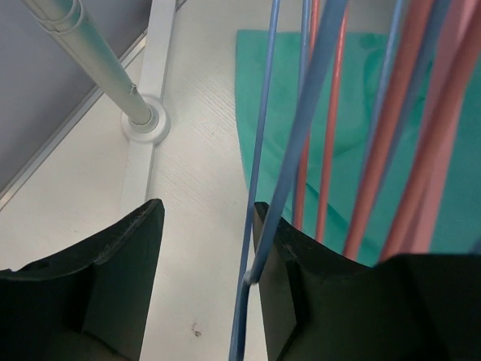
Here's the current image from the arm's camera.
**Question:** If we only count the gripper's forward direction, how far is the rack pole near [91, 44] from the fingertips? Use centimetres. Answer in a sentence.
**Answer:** Moving straight along its axis, the tool tip reaches the level of the rack pole near [91, 44] after 8.2 cm.

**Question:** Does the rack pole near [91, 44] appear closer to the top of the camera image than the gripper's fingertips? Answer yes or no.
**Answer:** Yes.

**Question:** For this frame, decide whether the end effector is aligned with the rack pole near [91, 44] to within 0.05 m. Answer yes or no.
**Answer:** No.

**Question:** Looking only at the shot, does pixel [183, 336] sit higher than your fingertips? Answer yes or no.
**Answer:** No.

